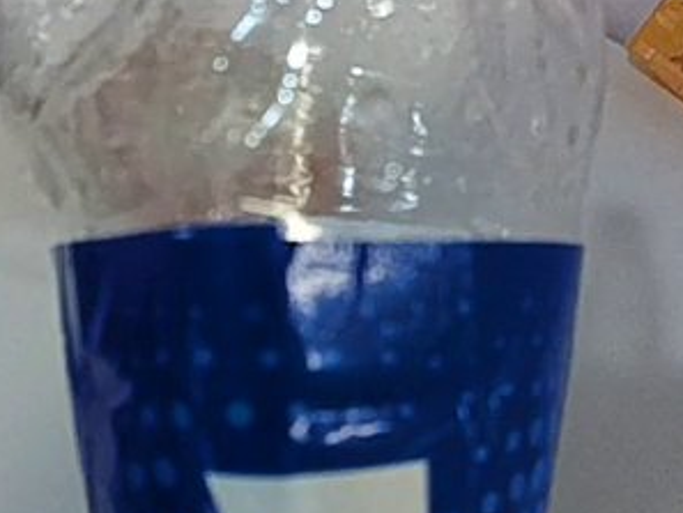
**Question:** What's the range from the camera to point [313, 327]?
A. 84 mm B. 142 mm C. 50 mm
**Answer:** C

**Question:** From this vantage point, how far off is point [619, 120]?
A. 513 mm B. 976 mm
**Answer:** A

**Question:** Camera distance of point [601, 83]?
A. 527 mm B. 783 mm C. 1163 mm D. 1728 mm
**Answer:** A

